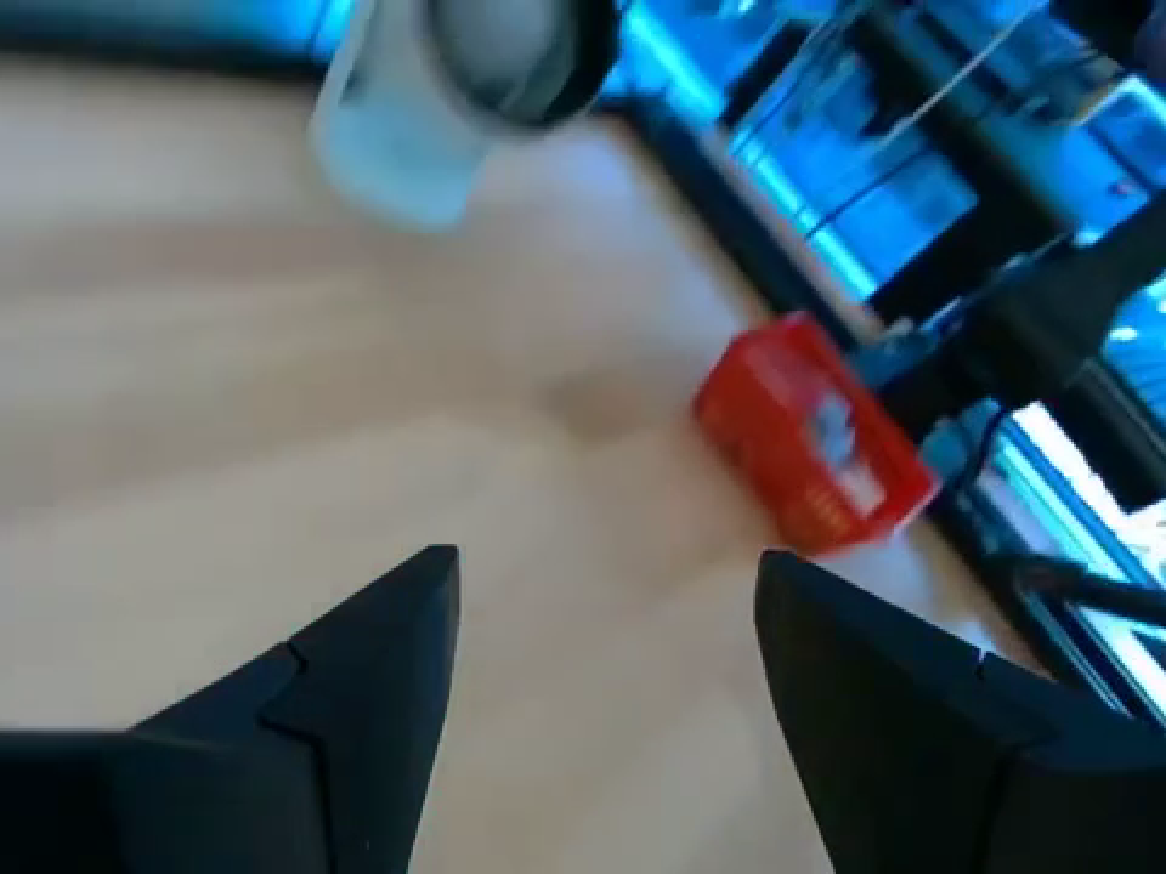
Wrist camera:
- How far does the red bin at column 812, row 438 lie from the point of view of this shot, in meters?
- Roughly 0.476m from the viewpoint.
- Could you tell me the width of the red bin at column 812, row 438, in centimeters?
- The red bin at column 812, row 438: about 14.8cm.
